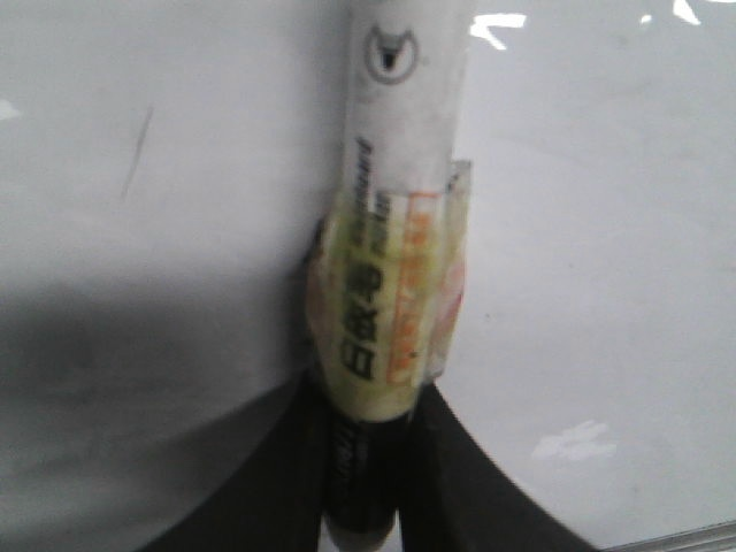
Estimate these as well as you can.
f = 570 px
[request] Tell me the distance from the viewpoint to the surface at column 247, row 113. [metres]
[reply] ~0.089 m.
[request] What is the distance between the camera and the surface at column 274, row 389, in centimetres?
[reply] ~10.8 cm.
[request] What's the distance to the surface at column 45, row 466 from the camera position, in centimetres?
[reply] ~10.8 cm.
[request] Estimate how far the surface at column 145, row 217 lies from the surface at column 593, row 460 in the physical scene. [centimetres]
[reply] ~11.1 cm.
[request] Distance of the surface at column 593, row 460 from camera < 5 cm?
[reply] No.
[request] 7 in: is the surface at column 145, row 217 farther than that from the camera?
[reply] No.
